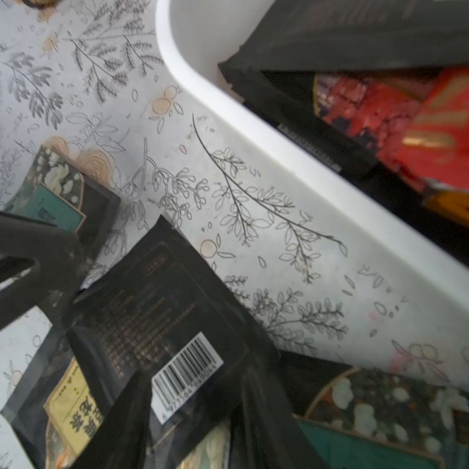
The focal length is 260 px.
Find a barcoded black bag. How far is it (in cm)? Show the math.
Position in the image: (158, 318)
Opposite edges: (97, 281), (225, 416)
Apparent size = sqrt((225 - 97)^2 + (416 - 281)^2) = 186 px
Real size ≈ 8.9 cm
Distance = focal length * real size / apparent size = 260 * 8.9 / 186 = 12.4 cm
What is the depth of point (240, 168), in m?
0.14
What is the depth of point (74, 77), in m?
0.20
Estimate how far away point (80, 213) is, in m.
0.16
